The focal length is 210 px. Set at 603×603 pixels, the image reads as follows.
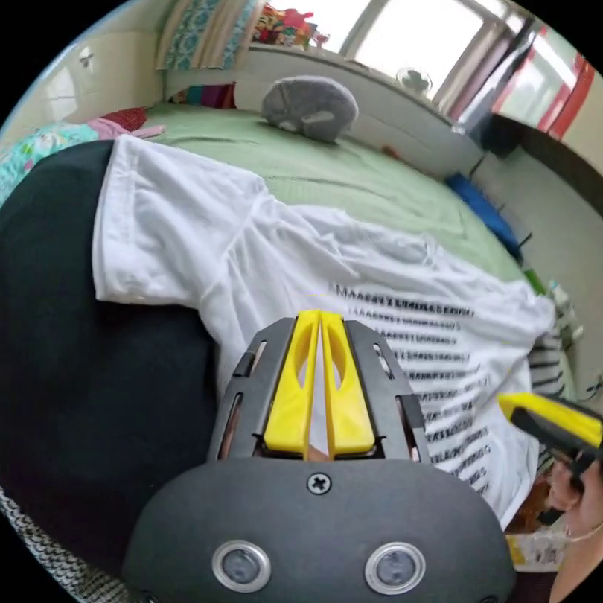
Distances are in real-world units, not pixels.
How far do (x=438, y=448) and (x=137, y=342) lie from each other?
1.219 feet

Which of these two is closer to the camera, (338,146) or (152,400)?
(152,400)

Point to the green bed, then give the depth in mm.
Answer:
(321, 164), 677 mm

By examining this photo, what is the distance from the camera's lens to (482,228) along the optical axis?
963 mm

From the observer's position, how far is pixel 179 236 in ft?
0.53

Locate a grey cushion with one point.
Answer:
(311,109)

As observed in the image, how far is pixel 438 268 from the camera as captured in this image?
0.43m

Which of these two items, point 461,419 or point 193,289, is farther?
point 461,419

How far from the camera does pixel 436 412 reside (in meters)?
0.24

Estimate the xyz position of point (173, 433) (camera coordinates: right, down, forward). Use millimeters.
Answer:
(-87, 82, 104)

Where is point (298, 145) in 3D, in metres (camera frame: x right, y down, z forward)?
(-0.032, -0.687, 0.786)

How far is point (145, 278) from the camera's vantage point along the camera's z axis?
13.5cm

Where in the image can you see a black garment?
(59, 350)

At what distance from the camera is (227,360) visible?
0.16 metres

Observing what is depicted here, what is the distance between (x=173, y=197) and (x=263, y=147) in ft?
2.16

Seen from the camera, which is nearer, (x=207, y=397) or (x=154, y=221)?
(x=207, y=397)

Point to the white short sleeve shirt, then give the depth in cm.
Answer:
[350, 289], 32.7 cm

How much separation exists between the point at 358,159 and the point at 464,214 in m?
0.72

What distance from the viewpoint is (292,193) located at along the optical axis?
0.45 metres

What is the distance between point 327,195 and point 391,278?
11.48 inches

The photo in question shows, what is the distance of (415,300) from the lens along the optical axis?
346 millimetres
